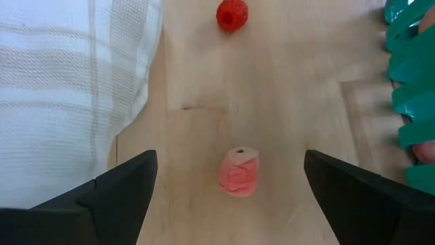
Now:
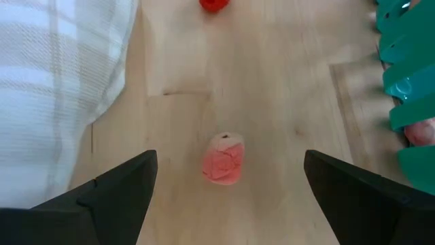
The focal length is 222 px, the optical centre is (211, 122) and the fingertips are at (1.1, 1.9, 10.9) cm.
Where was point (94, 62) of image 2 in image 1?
[123, 82]
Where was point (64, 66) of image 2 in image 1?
[101, 87]
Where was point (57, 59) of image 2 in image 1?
[95, 82]
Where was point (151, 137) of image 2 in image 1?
[171, 149]
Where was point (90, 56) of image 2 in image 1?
[120, 77]
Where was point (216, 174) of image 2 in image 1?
[232, 186]
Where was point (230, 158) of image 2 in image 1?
[245, 172]
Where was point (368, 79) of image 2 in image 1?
[377, 97]
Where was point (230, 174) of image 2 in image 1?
[245, 187]
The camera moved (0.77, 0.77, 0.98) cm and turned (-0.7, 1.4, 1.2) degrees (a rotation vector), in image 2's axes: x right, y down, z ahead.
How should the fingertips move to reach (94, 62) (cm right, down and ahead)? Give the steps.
Same point in image 1: (123, 82)
Lens distortion: small
With the camera's turn undone = (123, 82) rotated by (0.7, -1.4, -1.2) degrees = (116, 81)
Parallax in x = 116 − 94 = 22 px
Pixels from centre = 116 − 211 = -95 px
Depth = (focal length × move right − pixels from centre × move ahead) / parallax = (222 × 0.77 − (-95) × 0.98) / 22 = (170.94 − (-93.1)) / 22 = 264.04 / 22 = 12.0 cm
Right of the camera = (x − centre x) × depth / focal length = (94 − 211) × 12.0 / 222 = -6.3 cm
Down from the camera = (y − centre y) × depth / focal length = (62 − 122) × 12.0 / 222 = -3.2 cm
Offset = (right, down, depth) − fingertips = (-6.3, -3.2, 12.0) − (1.1, 1.9, 10.9) = (-7.4, -5.1, 1.1) cm
Between the fingers? no
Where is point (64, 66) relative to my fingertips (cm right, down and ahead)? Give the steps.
Same point in image 1: (101, 87)
Lens distortion: small
With the camera's turn undone = (101, 87) rotated by (0.7, -1.4, -1.2) degrees = (93, 86)
Parallax in x = 93 − 64 = 29 px
Pixels from centre = 93 − 211 = -118 px
Depth = (focal length × move right − pixels from centre × move ahead) / parallax = (222 × 0.77 − (-118) × 0.98) / 29 = (170.94 − (-115.64)) / 29 = 286.58 / 29 = 9.9 cm
Right of the camera = (x − centre x) × depth / focal length = (64 − 211) × 9.9 / 222 = -6.6 cm
Down from the camera = (y − centre y) × depth / focal length = (66 − 122) × 9.9 / 222 = -2.5 cm
Offset = (right, down, depth) − fingertips = (-6.6, -2.5, 9.9) − (1.1, 1.9, 10.9) = (-7.7, -4.4, -1.0) cm
Between the fingers? no
